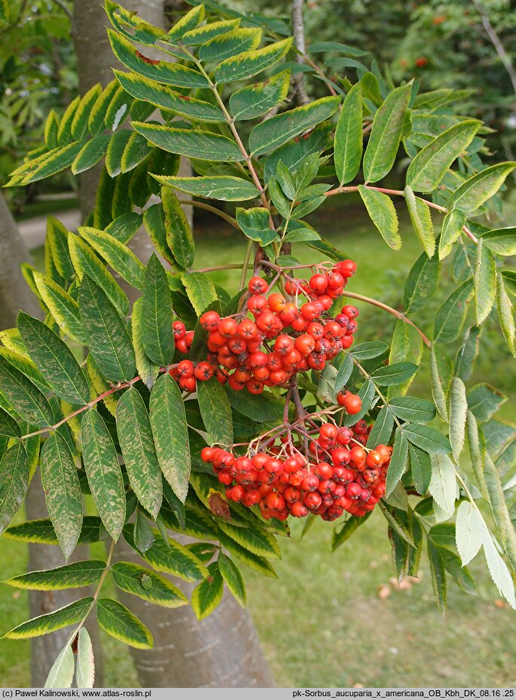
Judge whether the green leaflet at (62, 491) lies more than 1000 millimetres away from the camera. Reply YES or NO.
NO
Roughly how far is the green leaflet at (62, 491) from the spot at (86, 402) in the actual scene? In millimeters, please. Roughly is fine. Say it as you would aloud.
Forty-nine millimetres
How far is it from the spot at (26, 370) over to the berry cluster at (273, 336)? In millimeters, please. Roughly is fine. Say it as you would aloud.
One hundred thirty-nine millimetres
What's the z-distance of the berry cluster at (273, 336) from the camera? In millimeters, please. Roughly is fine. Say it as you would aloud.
Four hundred ninety-five millimetres
